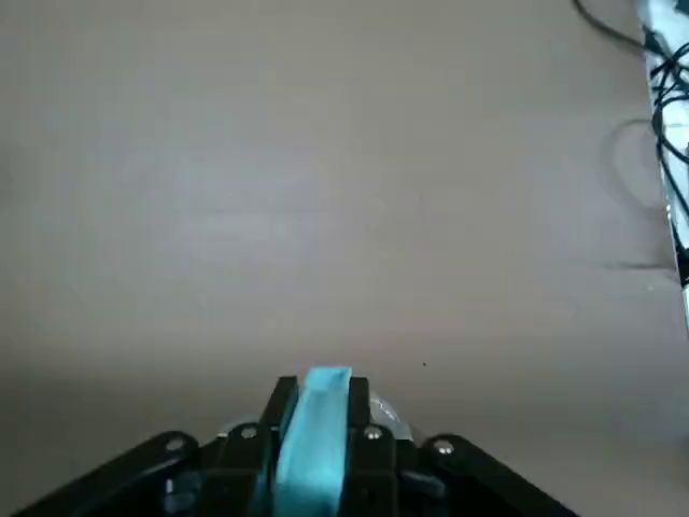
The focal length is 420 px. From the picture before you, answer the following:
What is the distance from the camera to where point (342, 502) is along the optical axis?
76 millimetres

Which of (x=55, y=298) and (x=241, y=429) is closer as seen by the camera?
(x=241, y=429)

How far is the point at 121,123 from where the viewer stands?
0.512m

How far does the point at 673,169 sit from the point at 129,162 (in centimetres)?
66.0

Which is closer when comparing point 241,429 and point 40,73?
point 241,429

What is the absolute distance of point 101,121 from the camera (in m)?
0.512

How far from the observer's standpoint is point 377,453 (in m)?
0.099

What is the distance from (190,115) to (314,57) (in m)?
0.173

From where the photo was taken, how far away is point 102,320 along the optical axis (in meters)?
0.467

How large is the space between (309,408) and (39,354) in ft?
1.530

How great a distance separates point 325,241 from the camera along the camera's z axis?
48.5 cm

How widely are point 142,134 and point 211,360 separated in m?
0.289

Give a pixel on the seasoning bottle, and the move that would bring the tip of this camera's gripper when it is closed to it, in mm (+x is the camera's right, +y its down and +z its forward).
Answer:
[312,459], offset (-1, 1, -47)

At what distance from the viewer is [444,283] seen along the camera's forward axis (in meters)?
0.476

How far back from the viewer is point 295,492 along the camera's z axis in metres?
0.105

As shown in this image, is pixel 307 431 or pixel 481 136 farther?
pixel 481 136

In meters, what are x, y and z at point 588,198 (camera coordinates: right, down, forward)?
(0.290, -0.079, 0.497)

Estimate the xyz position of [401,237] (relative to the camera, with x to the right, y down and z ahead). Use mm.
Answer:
(63, -31, 486)
